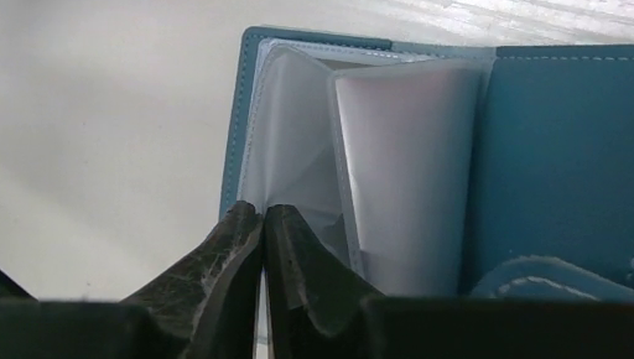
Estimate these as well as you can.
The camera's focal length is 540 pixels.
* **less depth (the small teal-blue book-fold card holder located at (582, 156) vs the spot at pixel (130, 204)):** The small teal-blue book-fold card holder located at (582, 156)
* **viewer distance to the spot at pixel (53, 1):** 25.7 cm
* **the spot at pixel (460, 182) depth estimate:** 13.7 cm
